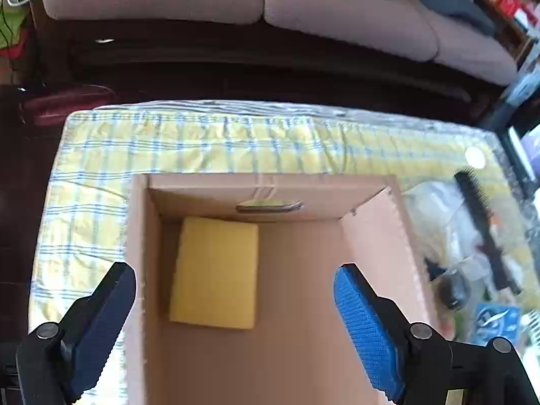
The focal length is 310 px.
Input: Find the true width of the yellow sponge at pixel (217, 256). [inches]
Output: Around 2.8 inches, I'd say.
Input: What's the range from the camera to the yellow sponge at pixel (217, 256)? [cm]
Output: About 26.9 centimetres from the camera.
